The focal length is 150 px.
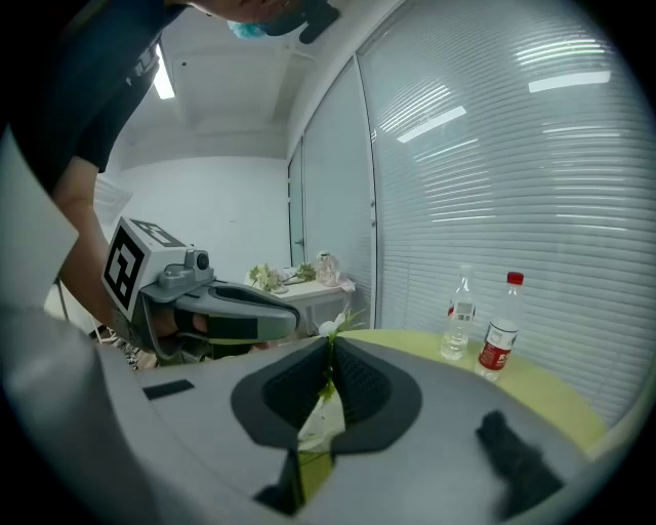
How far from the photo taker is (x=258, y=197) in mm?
2266

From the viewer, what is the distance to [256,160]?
218.1 cm

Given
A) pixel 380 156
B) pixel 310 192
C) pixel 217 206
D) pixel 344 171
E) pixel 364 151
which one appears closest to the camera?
pixel 380 156

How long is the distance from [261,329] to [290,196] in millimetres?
2464

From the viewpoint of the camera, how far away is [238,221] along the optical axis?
218.6cm

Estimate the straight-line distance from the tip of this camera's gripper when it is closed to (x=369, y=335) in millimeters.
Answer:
400

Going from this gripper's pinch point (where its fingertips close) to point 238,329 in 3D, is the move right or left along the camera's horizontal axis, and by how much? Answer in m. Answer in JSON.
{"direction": "left", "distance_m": 0.066}

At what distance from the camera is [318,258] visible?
93.3 centimetres

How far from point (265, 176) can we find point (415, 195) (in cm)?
250.3

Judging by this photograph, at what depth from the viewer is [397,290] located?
669 mm

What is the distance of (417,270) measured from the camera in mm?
565

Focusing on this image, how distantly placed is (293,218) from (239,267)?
1159 mm

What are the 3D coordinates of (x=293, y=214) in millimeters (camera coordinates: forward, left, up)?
(2145, 531, 670)

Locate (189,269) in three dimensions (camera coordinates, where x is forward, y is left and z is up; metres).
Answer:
(0.121, 0.139, -0.008)

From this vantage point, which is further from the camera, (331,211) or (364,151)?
(331,211)

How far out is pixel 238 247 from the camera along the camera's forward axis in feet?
7.28

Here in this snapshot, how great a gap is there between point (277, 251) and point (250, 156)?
169.5 cm

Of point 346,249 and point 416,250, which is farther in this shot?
point 346,249

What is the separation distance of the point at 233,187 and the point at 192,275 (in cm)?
270.8

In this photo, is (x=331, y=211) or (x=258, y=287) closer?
(x=258, y=287)

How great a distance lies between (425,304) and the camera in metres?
0.54

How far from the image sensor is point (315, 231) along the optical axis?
141.5 cm

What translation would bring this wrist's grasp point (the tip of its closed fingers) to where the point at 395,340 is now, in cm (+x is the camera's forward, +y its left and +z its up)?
(30.2, -19.7, -18.1)

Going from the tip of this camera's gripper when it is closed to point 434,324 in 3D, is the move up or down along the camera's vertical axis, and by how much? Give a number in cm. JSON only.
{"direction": "down", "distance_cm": 18.8}

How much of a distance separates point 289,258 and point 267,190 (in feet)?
3.94

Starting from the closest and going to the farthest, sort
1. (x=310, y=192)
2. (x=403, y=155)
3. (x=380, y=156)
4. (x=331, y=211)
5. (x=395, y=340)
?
(x=395, y=340)
(x=403, y=155)
(x=380, y=156)
(x=331, y=211)
(x=310, y=192)

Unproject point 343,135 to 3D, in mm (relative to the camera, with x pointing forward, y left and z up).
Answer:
(866, -88, 836)
